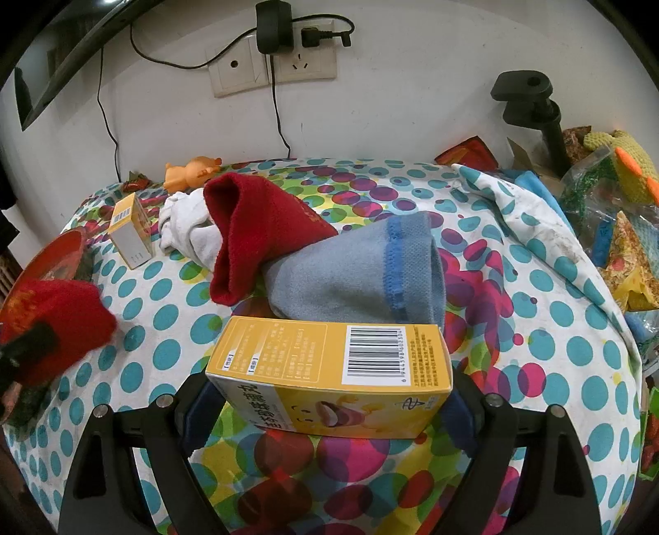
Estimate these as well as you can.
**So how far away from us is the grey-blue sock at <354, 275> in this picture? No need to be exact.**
10 centimeters

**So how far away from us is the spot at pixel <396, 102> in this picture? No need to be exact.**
23 centimeters

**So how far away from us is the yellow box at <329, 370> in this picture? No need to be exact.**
8 centimeters

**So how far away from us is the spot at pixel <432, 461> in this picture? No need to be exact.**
8 centimeters

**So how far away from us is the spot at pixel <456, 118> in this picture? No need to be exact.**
23 centimeters

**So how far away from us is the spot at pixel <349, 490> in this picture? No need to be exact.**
8 centimeters

